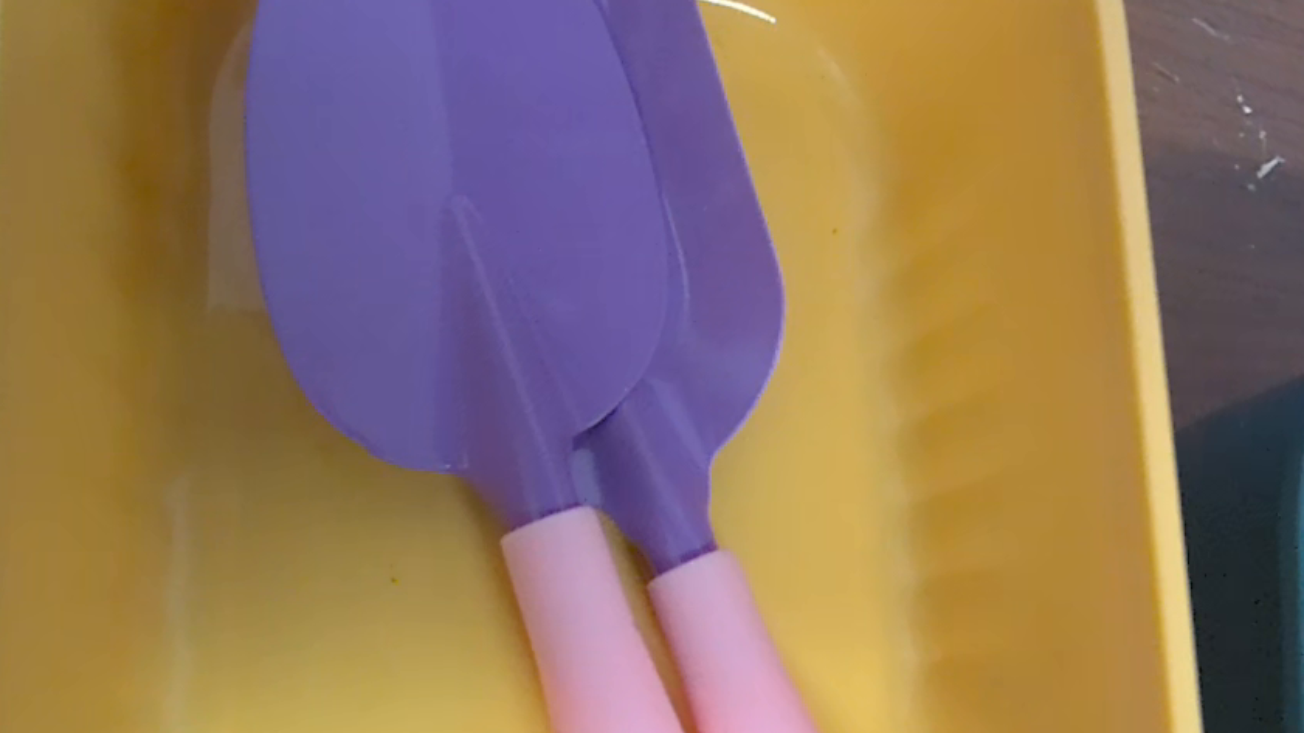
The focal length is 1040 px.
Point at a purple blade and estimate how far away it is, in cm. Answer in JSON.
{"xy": [462, 251], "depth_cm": 17.3}
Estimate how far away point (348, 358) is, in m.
0.170
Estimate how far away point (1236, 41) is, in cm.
29.0
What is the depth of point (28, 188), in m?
0.129
